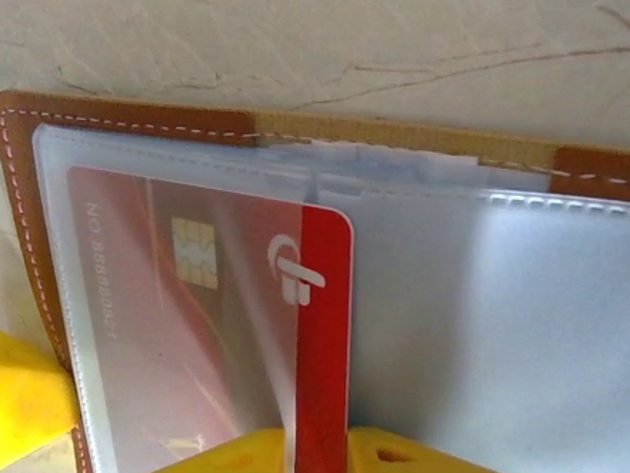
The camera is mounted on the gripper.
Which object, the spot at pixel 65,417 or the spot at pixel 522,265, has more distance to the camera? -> Comparing how far the spot at pixel 65,417 and the spot at pixel 522,265 are from the camera, the farther is the spot at pixel 65,417.
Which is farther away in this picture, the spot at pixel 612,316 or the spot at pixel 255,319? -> Comparing how far the spot at pixel 612,316 and the spot at pixel 255,319 are from the camera, the farther is the spot at pixel 255,319.
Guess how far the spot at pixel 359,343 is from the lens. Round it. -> The distance between the lens and the spot at pixel 359,343 is 3 inches.
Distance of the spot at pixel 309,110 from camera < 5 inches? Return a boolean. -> true
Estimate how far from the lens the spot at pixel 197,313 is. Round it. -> The estimated depth of the spot at pixel 197,313 from the camera is 4 inches.
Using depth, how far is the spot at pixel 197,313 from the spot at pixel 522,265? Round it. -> Going straight from the spot at pixel 197,313 to the spot at pixel 522,265 covers 2 inches.
